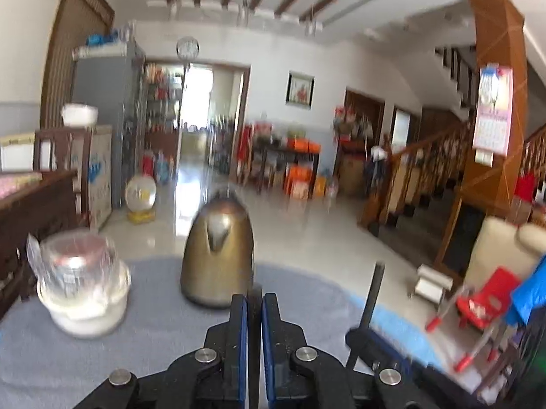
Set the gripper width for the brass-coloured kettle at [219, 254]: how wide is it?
about 4.9 in
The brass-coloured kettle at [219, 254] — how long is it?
about 8.5 in
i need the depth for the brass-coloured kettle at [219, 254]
about 18.4 in
